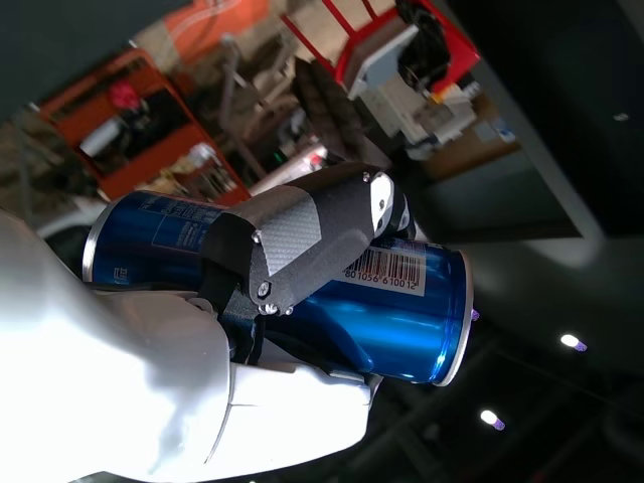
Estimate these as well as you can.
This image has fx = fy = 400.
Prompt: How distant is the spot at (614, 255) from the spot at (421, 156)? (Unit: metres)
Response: 2.24 m

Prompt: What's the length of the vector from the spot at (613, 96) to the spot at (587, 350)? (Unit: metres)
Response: 2.75 m

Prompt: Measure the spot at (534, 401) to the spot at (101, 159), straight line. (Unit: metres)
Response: 4.33 m

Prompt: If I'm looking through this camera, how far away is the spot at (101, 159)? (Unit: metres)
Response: 1.42 m

